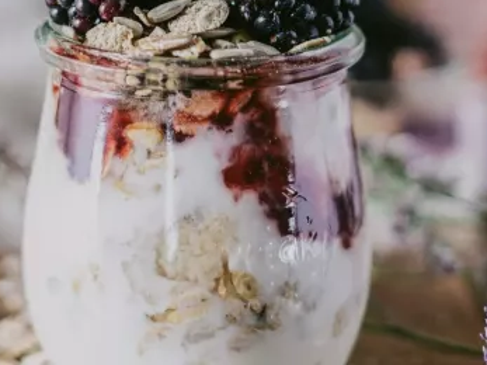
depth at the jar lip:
0.317 m
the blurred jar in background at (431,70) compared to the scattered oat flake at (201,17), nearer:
the scattered oat flake
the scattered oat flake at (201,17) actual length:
0.012 m
